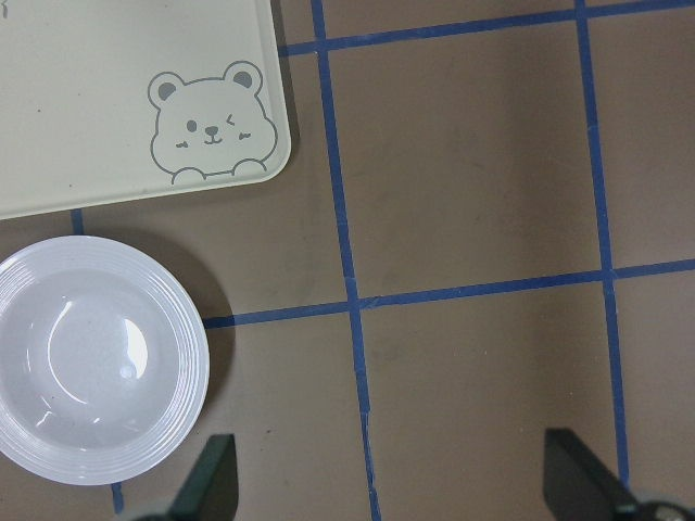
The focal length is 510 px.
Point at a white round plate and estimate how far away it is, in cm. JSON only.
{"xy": [92, 359], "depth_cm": 47.3}
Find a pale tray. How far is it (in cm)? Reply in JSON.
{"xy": [110, 88], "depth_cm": 45.9}
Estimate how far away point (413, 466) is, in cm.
48.5
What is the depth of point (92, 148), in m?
0.463
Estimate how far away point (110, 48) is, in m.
0.456
